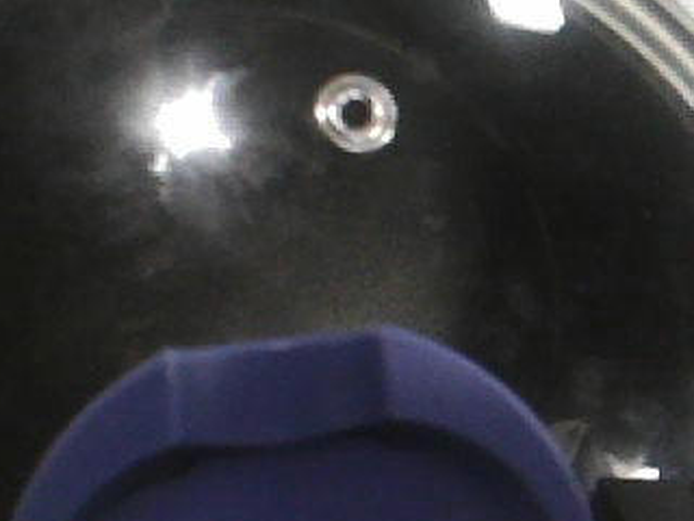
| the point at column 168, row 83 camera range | 23cm |
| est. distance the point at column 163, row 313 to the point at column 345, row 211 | 5cm |
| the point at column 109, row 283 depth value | 23cm |
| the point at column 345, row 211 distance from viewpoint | 24cm |
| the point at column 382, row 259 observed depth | 24cm |
